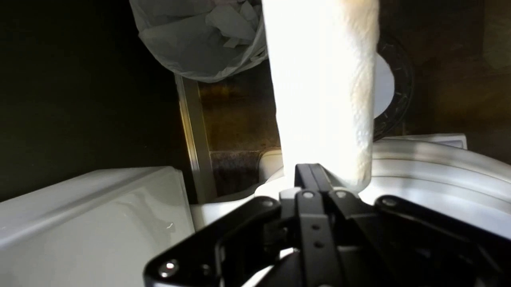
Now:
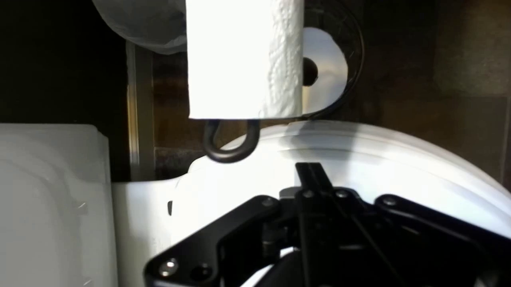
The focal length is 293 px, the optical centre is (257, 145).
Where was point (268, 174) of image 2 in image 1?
hidden
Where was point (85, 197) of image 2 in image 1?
[173, 224]
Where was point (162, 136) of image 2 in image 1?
[215, 141]
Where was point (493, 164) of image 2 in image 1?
out of view
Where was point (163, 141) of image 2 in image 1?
[216, 145]
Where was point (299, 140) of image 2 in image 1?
hidden
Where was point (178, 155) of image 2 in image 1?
[231, 157]
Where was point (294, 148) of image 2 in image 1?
hidden
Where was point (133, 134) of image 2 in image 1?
[190, 144]
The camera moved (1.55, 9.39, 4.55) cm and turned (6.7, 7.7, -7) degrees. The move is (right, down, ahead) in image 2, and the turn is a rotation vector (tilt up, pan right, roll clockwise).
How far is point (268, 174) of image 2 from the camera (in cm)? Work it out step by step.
Same point in image 1: hidden, so can't triangulate
Estimated depth ≈ 35.1 cm
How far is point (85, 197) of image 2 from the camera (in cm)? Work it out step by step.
Same point in image 1: (173, 224)
Lens distortion: small
With the camera's turn undone = (173, 224) rotated by (-6.7, -7.7, 7) degrees = (112, 253)
Parallax in y = 253 − 197 = 56 px
Pixels from centre = 253 − 145 = 108 px
Depth = (focal length × move down − pixels from centre × move ahead) / parallax = (293 × 9.39 − 108 × 4.55) / 56 = (2751.27 − 491.4) / 56 = 2259.87 / 56 = 40.4 cm
